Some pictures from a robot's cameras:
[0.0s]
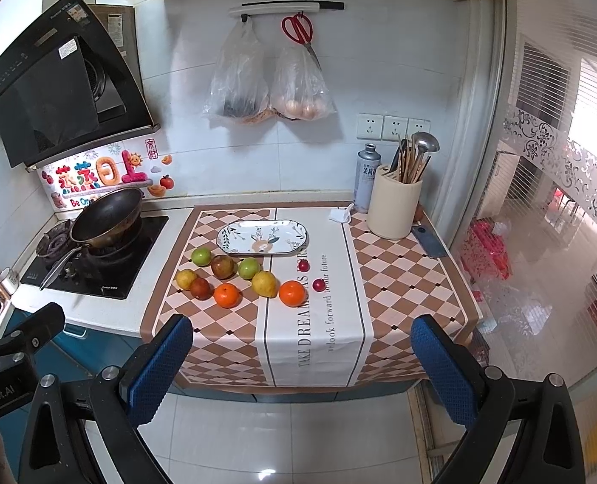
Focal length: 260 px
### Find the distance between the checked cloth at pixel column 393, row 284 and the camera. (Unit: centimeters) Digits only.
68.4

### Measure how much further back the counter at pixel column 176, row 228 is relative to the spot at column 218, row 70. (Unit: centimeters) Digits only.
30.1

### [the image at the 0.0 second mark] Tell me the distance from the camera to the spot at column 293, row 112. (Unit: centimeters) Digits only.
68.5

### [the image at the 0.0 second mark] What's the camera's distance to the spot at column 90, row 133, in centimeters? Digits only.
66.0

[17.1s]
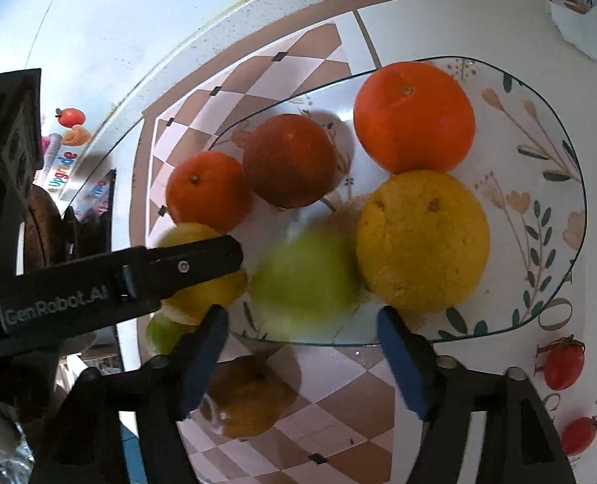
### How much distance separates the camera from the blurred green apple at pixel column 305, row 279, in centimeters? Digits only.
12.2

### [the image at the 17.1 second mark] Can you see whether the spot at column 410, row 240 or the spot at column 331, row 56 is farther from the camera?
spot at column 331, row 56

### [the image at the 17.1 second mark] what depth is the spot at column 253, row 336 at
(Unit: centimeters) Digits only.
16.5

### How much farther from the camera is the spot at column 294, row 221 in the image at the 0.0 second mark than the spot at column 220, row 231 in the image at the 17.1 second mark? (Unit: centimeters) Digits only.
68.9

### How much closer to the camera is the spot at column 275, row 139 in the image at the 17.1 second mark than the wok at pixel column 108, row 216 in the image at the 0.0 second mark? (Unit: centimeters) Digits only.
69.1

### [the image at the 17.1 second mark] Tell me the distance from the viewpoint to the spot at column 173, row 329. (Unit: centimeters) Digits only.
18.9

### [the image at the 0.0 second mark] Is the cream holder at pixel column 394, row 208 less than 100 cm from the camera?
Yes.

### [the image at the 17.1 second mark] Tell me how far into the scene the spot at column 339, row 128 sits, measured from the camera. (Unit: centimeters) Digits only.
16.3

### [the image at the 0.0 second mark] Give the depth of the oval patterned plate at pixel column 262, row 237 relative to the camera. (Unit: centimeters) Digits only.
83.0

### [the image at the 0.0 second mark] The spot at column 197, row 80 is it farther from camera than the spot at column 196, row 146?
No.

